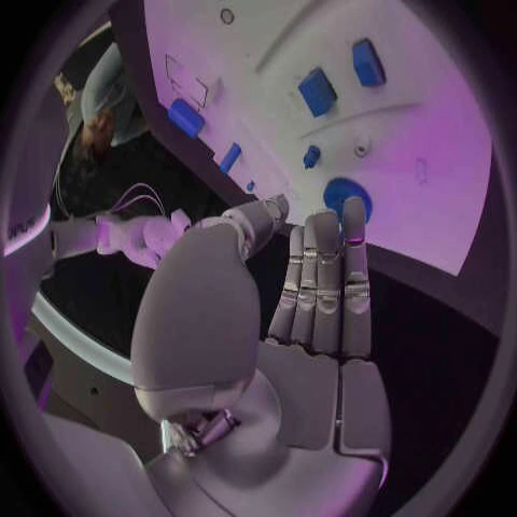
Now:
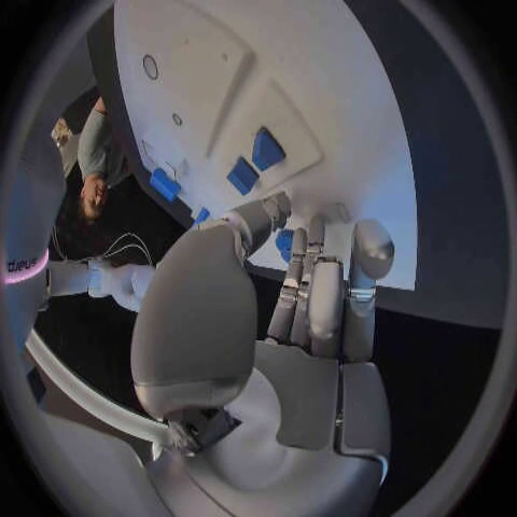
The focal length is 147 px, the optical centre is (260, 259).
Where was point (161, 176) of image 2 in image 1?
[181, 108]
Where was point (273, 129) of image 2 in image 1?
[377, 45]
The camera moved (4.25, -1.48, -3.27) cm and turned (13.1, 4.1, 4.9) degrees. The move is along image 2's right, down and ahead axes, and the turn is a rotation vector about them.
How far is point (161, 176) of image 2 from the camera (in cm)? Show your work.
In image 1: (181, 108)
Lens distortion: too large to triangulate
Depth by eye ≈ 23.8 cm
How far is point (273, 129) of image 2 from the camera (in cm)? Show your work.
In image 1: (377, 45)
Lens distortion: too large to triangulate
Depth by eye ≈ 8.4 cm
